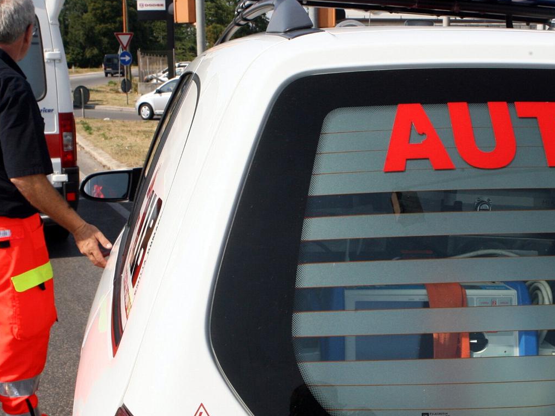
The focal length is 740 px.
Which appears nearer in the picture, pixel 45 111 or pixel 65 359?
pixel 65 359

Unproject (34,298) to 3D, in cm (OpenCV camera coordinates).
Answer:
(-99, 37, 306)

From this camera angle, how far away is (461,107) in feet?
4.78

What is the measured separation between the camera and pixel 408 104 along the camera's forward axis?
1.45 meters

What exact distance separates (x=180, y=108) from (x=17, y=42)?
4.63ft

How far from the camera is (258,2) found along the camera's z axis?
229cm

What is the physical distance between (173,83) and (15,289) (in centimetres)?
2656

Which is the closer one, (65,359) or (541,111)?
(541,111)

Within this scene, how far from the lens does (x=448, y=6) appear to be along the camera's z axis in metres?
2.62

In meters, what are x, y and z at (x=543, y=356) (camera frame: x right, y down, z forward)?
(0.52, 0.29, 1.43)

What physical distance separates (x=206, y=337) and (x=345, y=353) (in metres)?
0.27

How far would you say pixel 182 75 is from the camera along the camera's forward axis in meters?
2.45

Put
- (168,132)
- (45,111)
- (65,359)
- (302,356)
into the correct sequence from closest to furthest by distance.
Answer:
(302,356) → (168,132) → (65,359) → (45,111)

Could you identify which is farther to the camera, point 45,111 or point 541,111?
point 45,111

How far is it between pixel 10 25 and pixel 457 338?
2434 mm

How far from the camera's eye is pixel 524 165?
1461mm

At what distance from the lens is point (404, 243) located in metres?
1.44

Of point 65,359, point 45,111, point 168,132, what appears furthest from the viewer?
point 45,111

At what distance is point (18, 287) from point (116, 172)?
2.11 ft

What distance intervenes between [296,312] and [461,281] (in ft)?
1.09

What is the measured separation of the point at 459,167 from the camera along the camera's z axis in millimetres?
1440

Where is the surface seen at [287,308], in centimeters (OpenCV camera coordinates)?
(2, 19, 137)

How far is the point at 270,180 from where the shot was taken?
1.39 m
